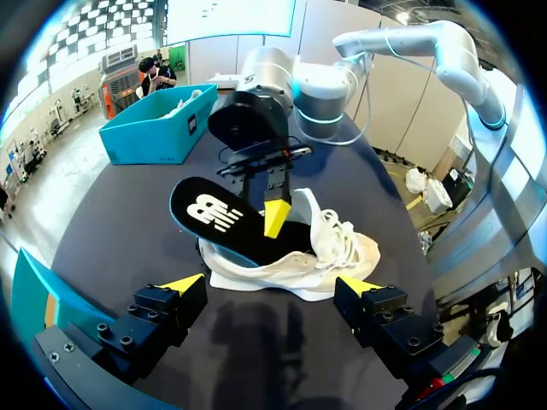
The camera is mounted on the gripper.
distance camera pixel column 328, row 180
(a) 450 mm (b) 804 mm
a
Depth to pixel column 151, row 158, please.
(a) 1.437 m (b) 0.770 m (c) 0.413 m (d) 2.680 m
c
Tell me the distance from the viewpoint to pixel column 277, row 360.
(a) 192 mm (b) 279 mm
a
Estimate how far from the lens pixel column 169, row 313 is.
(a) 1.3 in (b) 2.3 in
b
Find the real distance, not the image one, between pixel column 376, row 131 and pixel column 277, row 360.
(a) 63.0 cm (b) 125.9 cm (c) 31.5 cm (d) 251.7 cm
d
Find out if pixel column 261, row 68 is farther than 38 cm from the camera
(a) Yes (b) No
b
